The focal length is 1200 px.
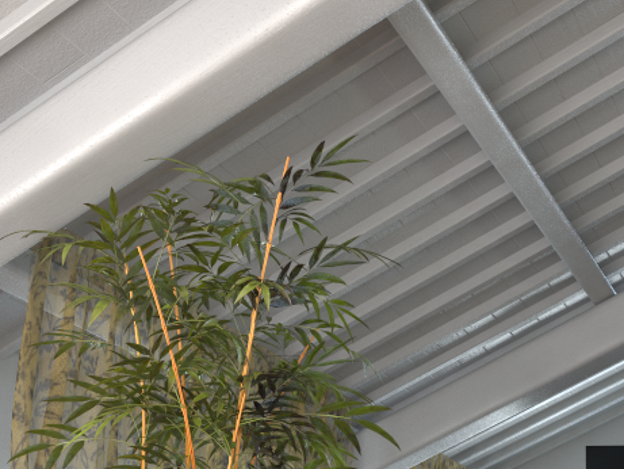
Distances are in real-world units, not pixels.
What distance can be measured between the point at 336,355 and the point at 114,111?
3776 millimetres

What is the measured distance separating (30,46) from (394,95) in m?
1.78

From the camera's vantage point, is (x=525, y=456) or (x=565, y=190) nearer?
(x=565, y=190)

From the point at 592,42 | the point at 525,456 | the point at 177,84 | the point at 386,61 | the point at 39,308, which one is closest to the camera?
the point at 177,84

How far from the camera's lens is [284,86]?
5.14 metres

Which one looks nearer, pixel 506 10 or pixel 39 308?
pixel 506 10

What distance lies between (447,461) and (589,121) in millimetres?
8230

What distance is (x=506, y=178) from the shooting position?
596 cm

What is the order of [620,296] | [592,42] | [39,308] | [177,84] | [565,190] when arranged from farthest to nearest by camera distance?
1. [39,308]
2. [620,296]
3. [565,190]
4. [592,42]
5. [177,84]

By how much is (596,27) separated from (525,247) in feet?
6.30

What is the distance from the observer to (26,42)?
4.35 m

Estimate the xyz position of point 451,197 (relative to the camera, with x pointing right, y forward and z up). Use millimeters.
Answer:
(732, 6460, 193)

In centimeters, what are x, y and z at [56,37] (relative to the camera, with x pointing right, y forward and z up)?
(-94, 439, 72)

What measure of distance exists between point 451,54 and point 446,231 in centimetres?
181

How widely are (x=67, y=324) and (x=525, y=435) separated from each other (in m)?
6.22

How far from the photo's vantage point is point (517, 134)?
6124 mm

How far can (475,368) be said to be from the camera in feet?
27.9

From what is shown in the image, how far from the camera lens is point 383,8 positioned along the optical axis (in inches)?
159

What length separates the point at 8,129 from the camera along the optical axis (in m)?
4.24

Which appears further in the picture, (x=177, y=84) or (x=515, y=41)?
(x=515, y=41)

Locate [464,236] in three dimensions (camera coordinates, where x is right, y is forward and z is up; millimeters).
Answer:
(858, 6888, -16)

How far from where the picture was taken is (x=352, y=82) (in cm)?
530

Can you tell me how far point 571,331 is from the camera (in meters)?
7.69
